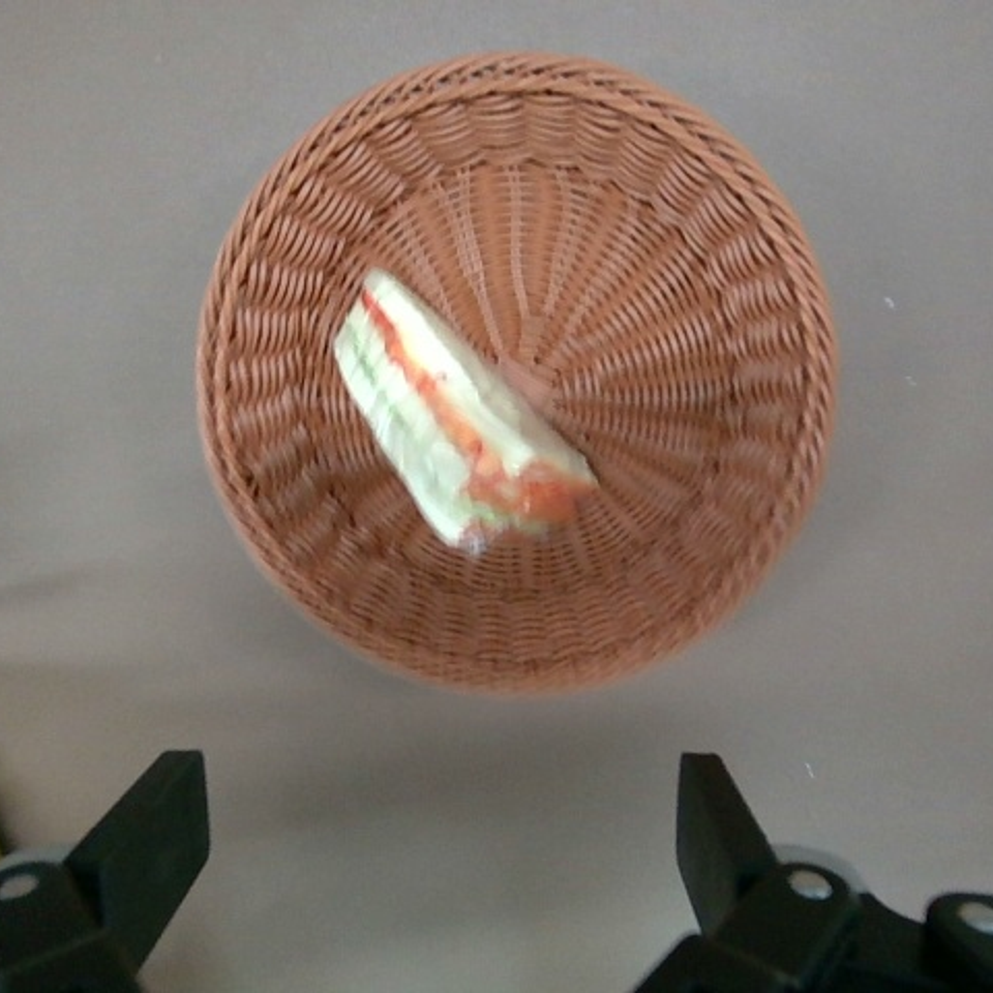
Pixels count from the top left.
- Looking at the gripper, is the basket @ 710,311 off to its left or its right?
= right
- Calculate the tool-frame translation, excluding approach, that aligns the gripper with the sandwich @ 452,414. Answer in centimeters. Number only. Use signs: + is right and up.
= [-1.0, 6.2]
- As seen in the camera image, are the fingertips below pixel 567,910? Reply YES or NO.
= NO
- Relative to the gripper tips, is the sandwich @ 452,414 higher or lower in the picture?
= higher
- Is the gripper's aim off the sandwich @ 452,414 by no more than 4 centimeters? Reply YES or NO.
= NO
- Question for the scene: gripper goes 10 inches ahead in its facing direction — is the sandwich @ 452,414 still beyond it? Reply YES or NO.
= NO
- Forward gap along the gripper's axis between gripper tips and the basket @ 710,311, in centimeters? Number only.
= 25.6
